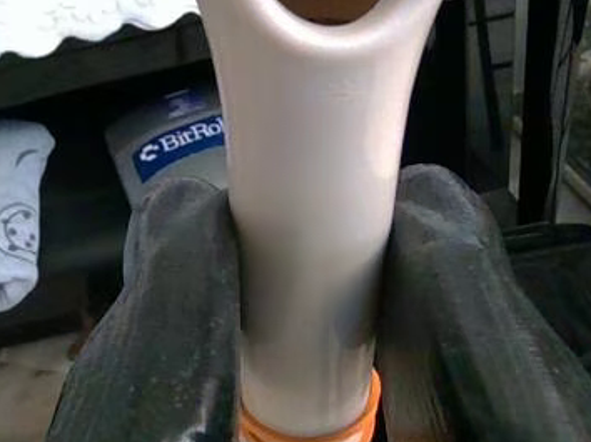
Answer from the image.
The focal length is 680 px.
Distance from camera: which is greater, the surface at (489, 125) or the surface at (262, 342)?
the surface at (489, 125)
please estimate depth for the surface at (237, 34)
Answer in mm.
65 mm
Work out how far the surface at (498, 249) is from the camera's viewpoint. Answer in mm.
80 mm
From this vantage point, how far off is the surface at (344, 110), in mm?
69 mm
